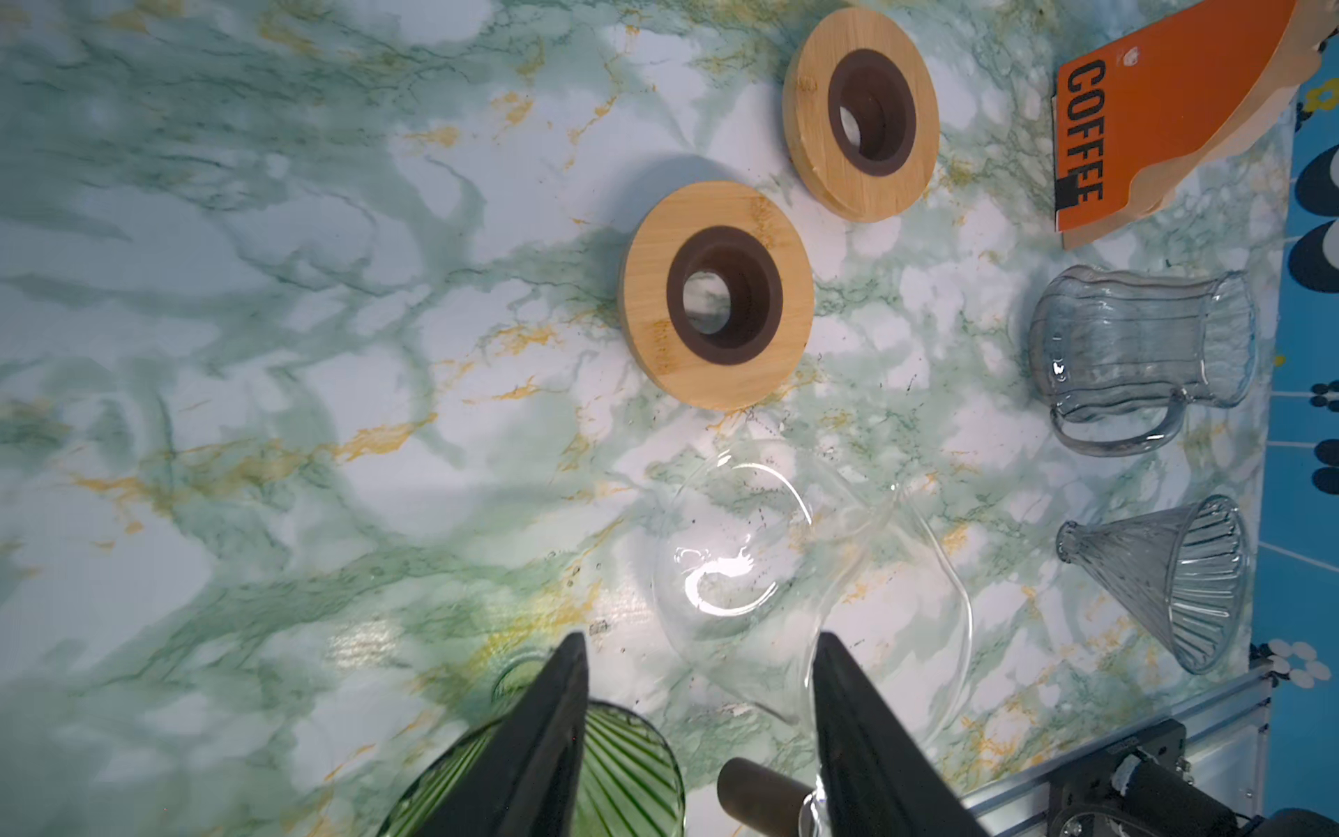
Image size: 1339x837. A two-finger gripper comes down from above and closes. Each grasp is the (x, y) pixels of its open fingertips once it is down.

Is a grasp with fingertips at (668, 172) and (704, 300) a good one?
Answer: Yes

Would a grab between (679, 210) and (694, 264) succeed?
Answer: No

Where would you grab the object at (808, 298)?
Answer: [[679, 173], [706, 299]]

